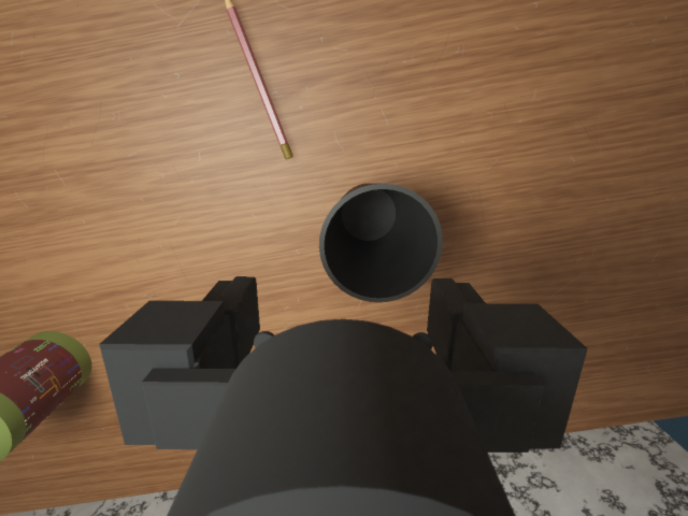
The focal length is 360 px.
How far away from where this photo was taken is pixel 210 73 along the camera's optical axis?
271 millimetres

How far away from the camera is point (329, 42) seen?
0.870 ft

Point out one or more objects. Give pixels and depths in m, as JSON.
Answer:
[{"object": "cup", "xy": [381, 242], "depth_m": 0.300}, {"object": "pencil", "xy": [258, 79], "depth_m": 0.266}]

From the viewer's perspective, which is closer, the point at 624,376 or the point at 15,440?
the point at 15,440

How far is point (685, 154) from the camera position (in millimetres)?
294

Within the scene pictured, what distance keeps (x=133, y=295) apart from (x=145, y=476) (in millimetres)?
220

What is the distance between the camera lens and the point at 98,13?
0.258 m

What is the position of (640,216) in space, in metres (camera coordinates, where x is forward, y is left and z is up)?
(0.310, -0.255, 0.036)

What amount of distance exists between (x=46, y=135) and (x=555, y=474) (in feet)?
2.605

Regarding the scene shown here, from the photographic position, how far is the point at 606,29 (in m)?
0.265

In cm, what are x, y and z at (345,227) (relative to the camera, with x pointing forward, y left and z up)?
(30.6, -0.1, 2.6)

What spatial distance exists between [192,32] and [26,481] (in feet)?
1.618

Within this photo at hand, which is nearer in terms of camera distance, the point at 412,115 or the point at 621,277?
the point at 412,115

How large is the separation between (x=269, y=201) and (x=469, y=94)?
7.07 inches

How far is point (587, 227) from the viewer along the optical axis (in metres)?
0.312

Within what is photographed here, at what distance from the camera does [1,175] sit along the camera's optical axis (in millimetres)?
293

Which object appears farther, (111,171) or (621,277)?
(621,277)

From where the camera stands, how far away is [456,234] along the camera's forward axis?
1.027 feet
